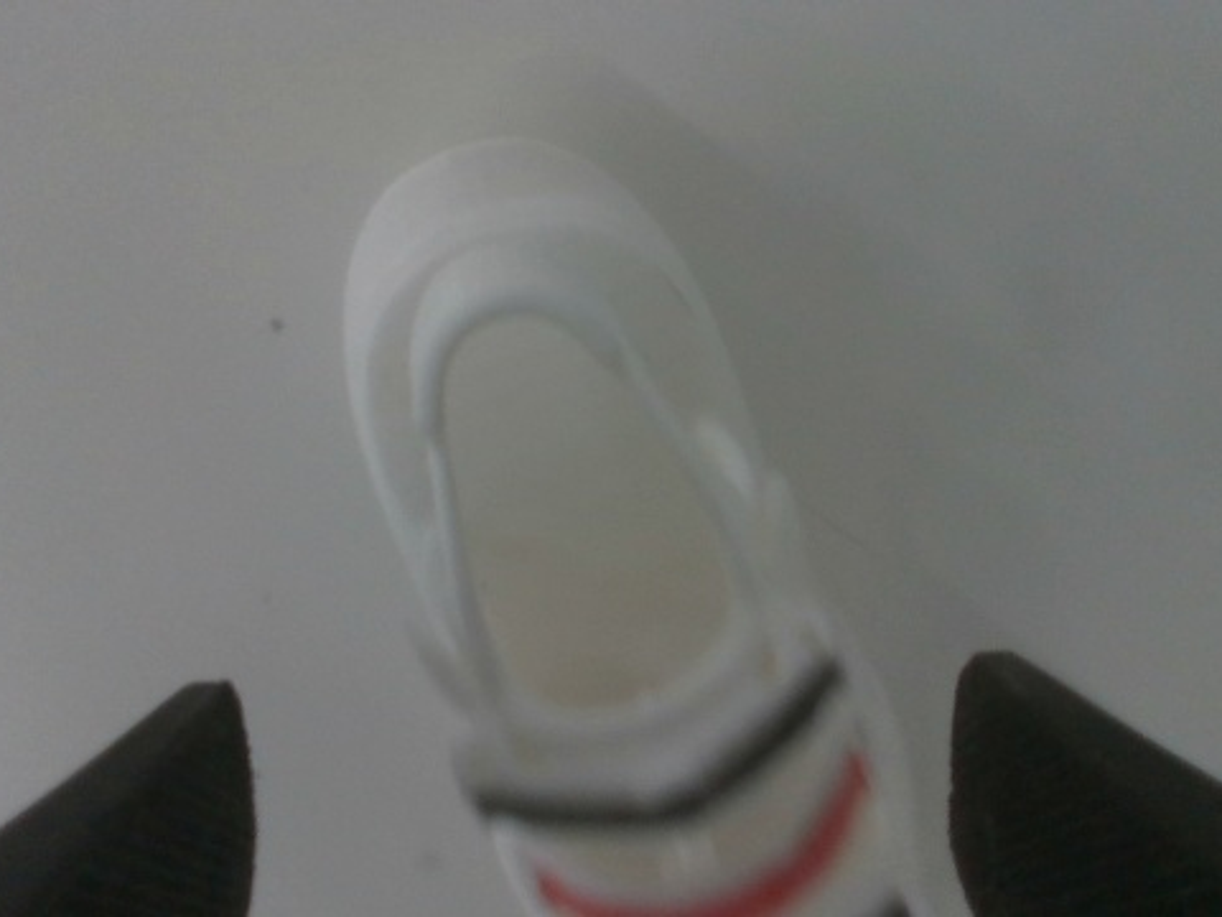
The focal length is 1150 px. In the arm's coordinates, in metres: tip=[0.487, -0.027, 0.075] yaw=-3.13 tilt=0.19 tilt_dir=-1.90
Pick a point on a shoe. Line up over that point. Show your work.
Shoe: at (579, 510)
Where the gripper would land: (593, 597)
Gap right in the picture ≈ -0.002 m
Gap up in the picture ≈ 0.013 m
Picture right, in the arm's axes = (cos(yaw), sin(yaw)) = (cos(-3.13), sin(-3.13)) = (-1.000, -0.012)
Picture up, in the arm's axes = (-sin(yaw), cos(yaw)) = (0.012, -1.000)
Move = gap right * picture right + gap up * picture up = -0.002 * (-1.000, -0.012) + 0.013 * (0.012, -1.000) = (0.002, -0.013) m
New position = tip + move = (0.487, -0.027) + (0.002, -0.013) = (0.489, -0.040) m
Length of the move = sqrt(0.002^2 + (-0.013)^2) = 0.013 m
Lined up already (within 0.02 m)? 0.013 < 0.02, so yes
